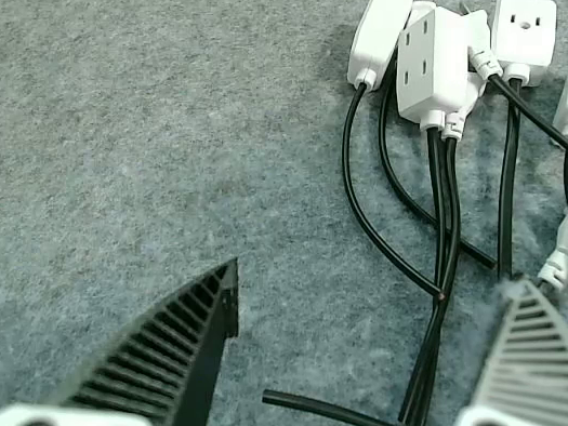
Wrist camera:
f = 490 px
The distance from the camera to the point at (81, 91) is 276mm.
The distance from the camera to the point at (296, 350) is 189mm.
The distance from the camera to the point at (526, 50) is 239mm.
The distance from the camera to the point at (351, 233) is 214mm.
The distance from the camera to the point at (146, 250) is 218mm.
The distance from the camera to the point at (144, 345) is 93mm.
